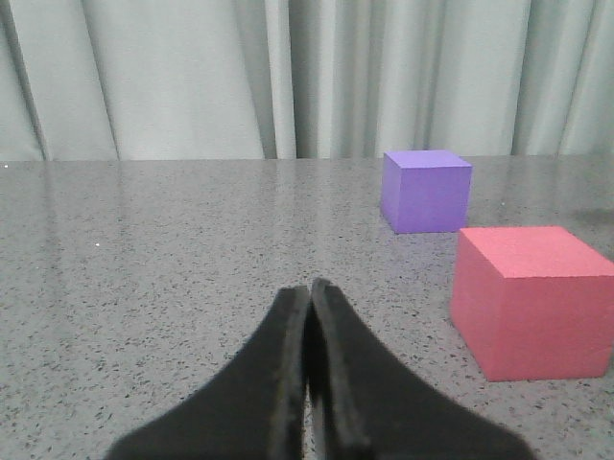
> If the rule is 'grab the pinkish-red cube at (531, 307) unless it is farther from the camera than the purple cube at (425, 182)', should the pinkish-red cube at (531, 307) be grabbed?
yes
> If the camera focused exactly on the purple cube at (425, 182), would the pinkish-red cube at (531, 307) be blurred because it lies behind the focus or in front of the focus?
in front of the focus
